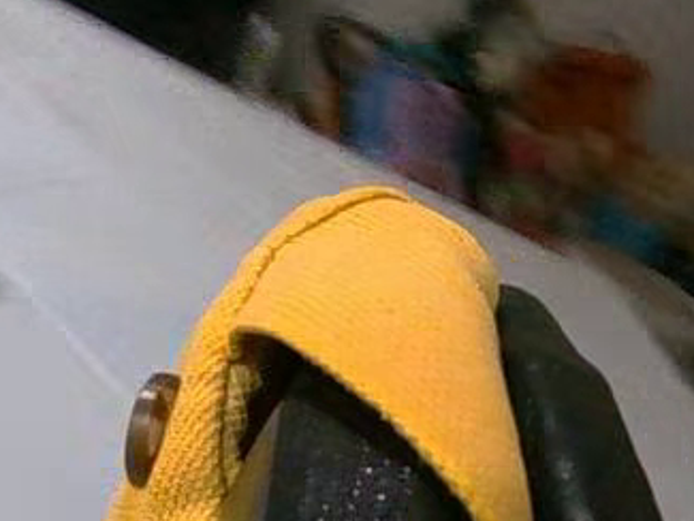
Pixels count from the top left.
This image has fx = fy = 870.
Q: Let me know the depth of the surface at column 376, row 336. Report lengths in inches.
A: 2.6 in
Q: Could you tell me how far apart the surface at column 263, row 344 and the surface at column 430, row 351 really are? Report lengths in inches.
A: 0.6 in
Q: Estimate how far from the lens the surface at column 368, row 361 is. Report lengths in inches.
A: 2.5 in
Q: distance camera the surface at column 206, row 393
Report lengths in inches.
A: 2.9 in
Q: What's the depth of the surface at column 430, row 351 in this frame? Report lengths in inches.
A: 2.6 in
